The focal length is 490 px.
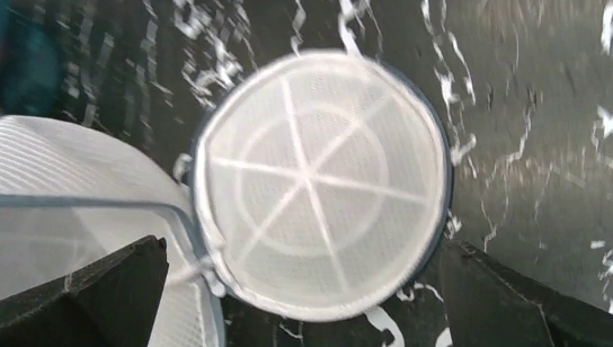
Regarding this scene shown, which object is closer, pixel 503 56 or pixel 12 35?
pixel 503 56

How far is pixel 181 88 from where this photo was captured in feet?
1.245

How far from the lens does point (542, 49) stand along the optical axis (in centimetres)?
26.2

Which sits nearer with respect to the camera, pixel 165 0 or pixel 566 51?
pixel 566 51

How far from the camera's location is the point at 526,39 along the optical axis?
0.875 ft

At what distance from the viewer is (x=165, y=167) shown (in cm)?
37.7

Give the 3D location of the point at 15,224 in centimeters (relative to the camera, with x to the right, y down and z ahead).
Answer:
(-15.3, 2.7, 26.0)

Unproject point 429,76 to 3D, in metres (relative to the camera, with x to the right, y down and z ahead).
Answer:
(0.074, -0.058, 0.290)

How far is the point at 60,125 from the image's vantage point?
272mm

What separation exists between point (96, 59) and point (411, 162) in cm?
30.0

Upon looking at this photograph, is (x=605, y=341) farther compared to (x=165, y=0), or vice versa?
(x=165, y=0)

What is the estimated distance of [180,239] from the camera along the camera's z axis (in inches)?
10.88

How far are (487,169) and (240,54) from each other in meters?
0.192

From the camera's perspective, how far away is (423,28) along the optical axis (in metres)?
0.296

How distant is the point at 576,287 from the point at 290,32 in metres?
0.237

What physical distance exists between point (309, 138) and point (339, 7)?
0.324 feet

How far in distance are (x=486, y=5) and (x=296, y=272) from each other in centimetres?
18.8

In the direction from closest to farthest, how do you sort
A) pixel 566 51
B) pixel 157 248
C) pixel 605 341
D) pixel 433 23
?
pixel 605 341 → pixel 157 248 → pixel 566 51 → pixel 433 23

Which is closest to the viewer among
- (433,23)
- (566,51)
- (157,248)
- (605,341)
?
(605,341)

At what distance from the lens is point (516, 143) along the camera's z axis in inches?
10.31

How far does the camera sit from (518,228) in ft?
0.838

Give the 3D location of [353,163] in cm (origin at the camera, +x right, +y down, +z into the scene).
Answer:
(2.7, -0.5, 27.8)
